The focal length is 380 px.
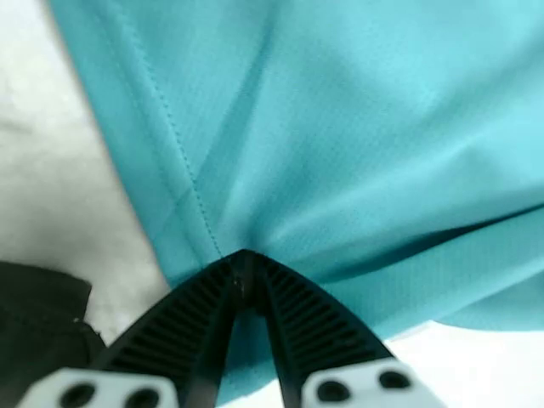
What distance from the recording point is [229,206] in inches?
4.33

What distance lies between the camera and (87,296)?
11.9 centimetres

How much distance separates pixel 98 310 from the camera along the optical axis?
12.5 cm

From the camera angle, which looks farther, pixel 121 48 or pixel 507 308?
pixel 507 308

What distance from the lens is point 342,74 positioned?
0.098 metres

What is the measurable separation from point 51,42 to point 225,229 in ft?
0.209

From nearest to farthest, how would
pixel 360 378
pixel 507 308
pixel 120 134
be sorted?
pixel 360 378 → pixel 120 134 → pixel 507 308

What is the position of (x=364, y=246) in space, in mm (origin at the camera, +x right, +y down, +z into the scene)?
(29, 14, 122)

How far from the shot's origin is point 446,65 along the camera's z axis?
104 millimetres

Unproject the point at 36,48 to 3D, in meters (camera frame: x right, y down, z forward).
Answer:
(-0.055, -0.036, 0.090)

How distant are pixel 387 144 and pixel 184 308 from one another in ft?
0.225

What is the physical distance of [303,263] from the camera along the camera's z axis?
0.122m

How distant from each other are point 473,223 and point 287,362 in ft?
0.266

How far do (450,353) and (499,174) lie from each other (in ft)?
0.223

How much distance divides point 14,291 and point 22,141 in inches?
1.62

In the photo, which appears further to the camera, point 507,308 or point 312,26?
point 507,308

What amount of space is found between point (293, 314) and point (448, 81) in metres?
0.073

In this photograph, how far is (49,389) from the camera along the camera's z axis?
2.77 inches

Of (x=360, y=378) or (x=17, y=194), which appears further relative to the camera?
(x=17, y=194)

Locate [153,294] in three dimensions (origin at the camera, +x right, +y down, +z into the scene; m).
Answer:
(-0.038, 0.030, 0.124)

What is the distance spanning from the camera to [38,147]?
3.96 inches

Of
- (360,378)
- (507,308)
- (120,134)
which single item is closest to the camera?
(360,378)

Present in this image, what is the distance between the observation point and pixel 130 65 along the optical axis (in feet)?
0.301
